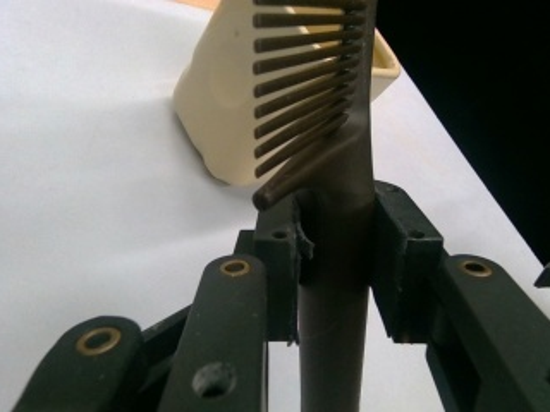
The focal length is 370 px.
Distance from camera to the cup at pixel (220, 110): does it exceed 10 cm? Answer yes or no.
Yes
Distance from camera to the comb at pixel (339, 172): does it exceed 5 cm? Answer yes or no.
Yes
Distance from camera to the surface at (275, 217): does it exceed 20 cm? Answer yes or no.
No
